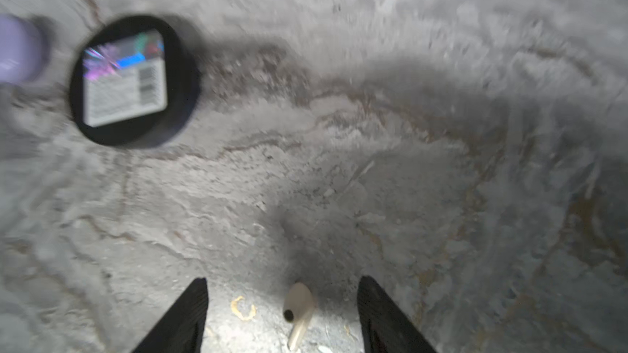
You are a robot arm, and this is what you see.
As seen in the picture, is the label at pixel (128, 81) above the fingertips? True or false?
True.

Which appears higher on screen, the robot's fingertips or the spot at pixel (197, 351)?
The robot's fingertips.

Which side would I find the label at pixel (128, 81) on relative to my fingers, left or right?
left

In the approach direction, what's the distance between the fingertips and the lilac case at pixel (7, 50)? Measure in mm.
127

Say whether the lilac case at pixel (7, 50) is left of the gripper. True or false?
True.

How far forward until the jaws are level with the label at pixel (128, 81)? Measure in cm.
8.9

